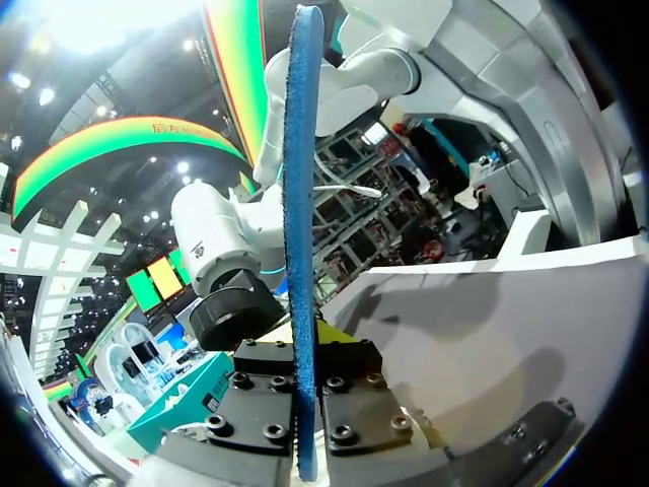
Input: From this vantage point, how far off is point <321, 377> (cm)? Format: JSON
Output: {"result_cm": 7.1}
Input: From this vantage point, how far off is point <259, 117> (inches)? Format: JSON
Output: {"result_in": 171.5}
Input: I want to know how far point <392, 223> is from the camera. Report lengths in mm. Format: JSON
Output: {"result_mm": 2546}
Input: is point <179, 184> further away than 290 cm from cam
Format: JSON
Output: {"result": true}
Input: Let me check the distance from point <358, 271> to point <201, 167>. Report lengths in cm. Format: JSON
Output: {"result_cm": 464.4}
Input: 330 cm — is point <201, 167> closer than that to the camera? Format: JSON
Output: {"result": false}
